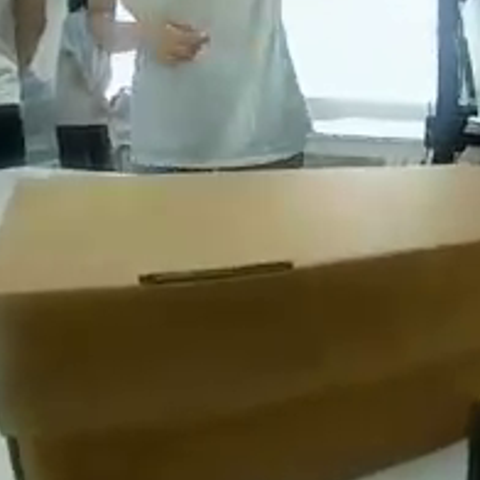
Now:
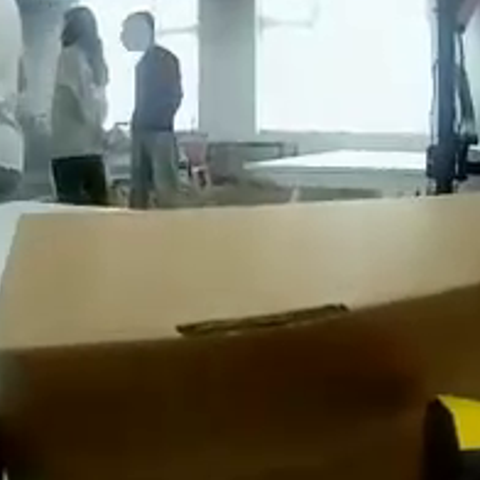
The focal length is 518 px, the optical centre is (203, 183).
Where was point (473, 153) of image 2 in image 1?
[472, 124]
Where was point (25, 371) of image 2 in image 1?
[14, 313]
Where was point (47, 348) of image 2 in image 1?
[32, 293]
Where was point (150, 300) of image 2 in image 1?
[127, 253]
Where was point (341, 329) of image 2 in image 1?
[298, 282]
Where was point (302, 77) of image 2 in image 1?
[305, 44]
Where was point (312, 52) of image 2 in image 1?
[316, 20]
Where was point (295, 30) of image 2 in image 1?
out of view
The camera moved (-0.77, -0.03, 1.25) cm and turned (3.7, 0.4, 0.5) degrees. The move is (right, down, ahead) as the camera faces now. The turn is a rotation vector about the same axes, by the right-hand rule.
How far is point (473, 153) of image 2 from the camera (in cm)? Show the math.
Match in image 1: (472, 124)
Lens distortion: too large to triangulate
Depth by eye ≈ 81.1 cm
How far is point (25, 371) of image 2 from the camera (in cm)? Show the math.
Match in image 1: (14, 313)
Lens distortion: too large to triangulate
Depth by eye ≈ 8.7 cm
